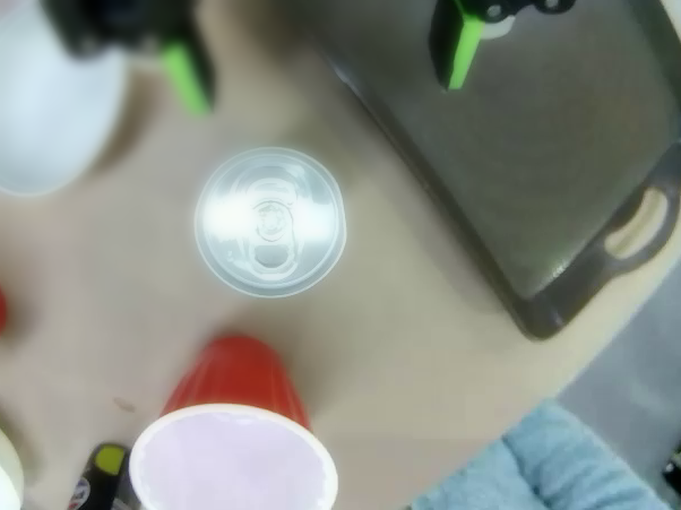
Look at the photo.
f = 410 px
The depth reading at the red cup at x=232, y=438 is 237mm.
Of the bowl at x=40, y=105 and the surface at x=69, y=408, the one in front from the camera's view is the bowl at x=40, y=105.
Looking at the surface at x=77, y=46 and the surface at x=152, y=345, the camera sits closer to the surface at x=77, y=46.
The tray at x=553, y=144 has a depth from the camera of 229mm.
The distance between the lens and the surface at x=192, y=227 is 243mm.
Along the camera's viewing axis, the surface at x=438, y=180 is 223mm out.
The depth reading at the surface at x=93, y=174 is 232mm.
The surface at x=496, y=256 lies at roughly 240mm from the camera.
